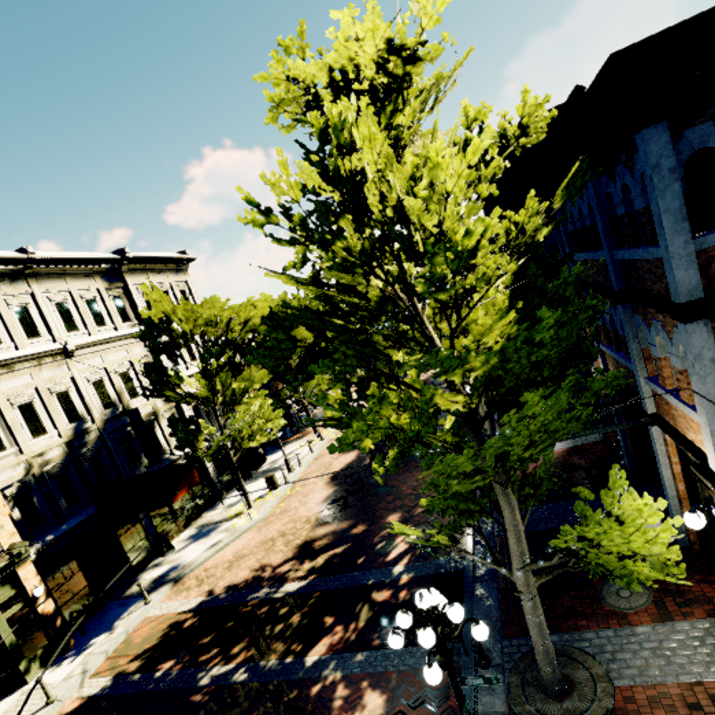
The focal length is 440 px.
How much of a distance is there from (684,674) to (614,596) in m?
2.02

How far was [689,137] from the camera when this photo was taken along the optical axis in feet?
19.8

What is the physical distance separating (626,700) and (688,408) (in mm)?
5105

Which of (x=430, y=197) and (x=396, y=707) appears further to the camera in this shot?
(x=396, y=707)

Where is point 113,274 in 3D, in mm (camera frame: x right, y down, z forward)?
(-12500, -4195, 23093)

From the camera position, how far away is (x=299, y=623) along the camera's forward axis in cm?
1220

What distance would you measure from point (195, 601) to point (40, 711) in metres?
4.72

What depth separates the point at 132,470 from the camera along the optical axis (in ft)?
67.2

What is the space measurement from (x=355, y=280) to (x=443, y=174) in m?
2.91

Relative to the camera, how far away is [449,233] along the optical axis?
18.3ft

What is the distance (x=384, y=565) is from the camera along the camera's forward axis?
1352cm

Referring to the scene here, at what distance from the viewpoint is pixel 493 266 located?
5.79m

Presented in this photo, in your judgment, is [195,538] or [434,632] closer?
[434,632]

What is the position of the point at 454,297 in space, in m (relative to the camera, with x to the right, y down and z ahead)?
(1.40, -0.85, 6.33)

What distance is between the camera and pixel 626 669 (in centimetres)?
756

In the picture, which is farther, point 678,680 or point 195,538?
point 195,538

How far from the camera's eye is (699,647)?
7.48 metres

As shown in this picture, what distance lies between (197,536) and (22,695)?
8.19 meters

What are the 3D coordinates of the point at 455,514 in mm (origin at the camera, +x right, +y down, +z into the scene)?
(2018, 3221, 8762)

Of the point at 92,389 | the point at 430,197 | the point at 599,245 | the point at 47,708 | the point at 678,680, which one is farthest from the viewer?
the point at 92,389

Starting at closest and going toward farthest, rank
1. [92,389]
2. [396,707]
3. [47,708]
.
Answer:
[396,707] → [47,708] → [92,389]

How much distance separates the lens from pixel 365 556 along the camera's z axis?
14.3m

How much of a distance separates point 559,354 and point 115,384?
20.8m
